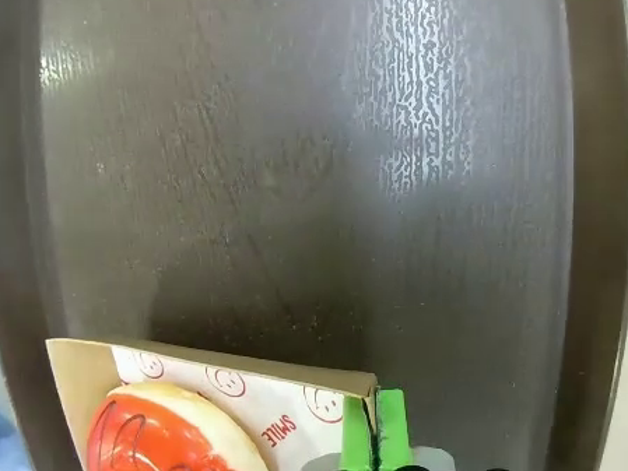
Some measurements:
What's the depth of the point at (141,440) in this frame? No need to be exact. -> 159 millimetres
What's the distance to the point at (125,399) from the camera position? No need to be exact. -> 166 millimetres
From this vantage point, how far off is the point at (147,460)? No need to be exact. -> 158 millimetres
